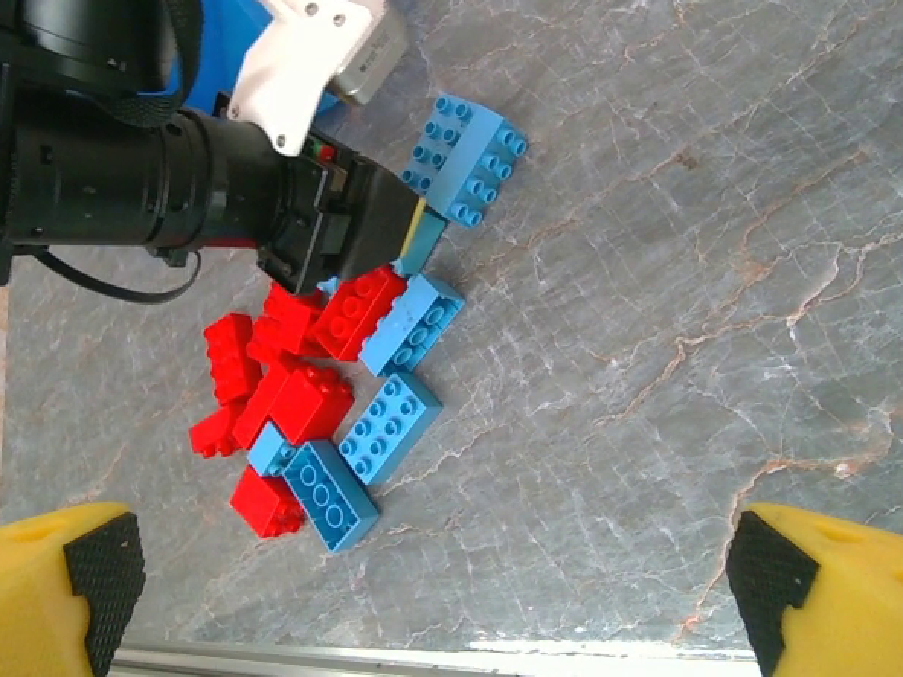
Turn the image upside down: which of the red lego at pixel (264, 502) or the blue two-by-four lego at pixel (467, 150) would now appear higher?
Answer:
the red lego
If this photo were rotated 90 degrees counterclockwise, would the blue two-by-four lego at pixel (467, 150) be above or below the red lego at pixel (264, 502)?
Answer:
above
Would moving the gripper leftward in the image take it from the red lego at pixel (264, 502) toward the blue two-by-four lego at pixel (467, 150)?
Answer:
no
